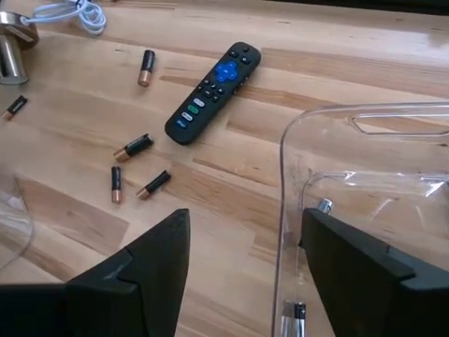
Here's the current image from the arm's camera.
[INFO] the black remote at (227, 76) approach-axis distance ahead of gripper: 0.262 m.
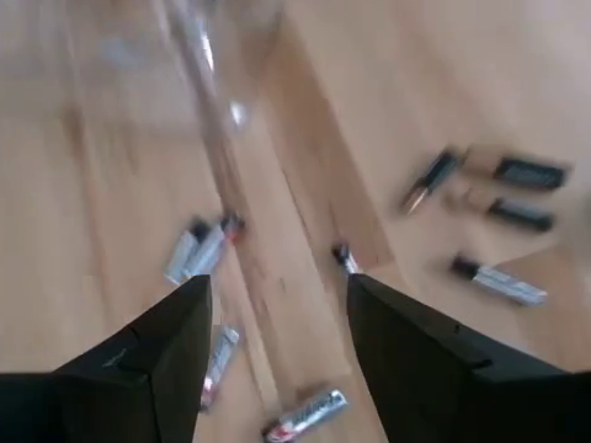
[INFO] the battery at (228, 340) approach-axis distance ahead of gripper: 0.103 m.
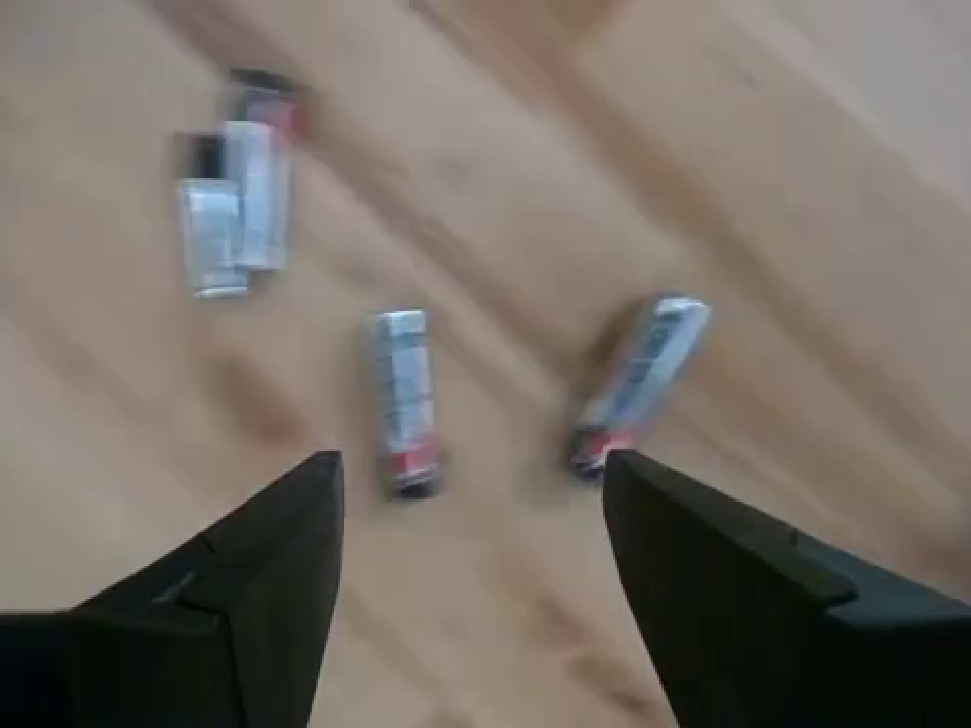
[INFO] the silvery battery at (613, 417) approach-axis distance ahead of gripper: 0.057 m.
